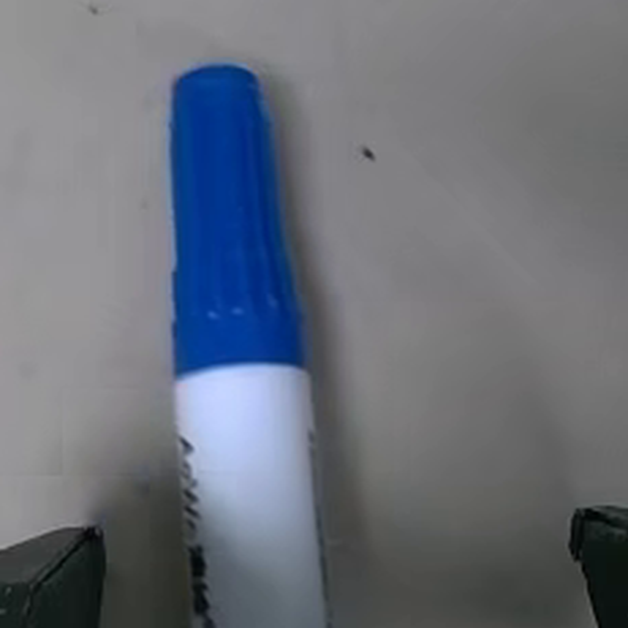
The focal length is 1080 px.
Prompt: What's the minimum gripper opening that fits around the blue cap? Give it in centimetres. Just the number.
Response: 1.1

Prompt: What's the camera's distance to the blue cap? Give it in centimetres. Just the number.
Response: 10.6

